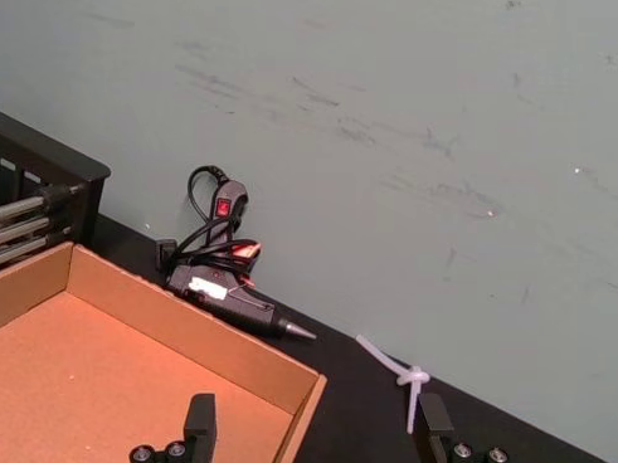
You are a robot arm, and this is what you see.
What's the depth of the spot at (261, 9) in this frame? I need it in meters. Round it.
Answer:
Close to 0.37 meters.
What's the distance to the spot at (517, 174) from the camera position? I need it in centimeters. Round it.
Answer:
The camera is 36 centimeters from the spot at (517, 174).
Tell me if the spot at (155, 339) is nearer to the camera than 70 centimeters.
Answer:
yep
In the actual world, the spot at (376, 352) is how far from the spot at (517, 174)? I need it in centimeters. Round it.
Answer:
It's about 18 centimeters.
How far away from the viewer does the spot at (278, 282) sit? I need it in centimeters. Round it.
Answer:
It's about 44 centimeters away.
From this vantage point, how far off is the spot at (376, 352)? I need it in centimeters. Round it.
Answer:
It's roughly 42 centimeters from the lens.
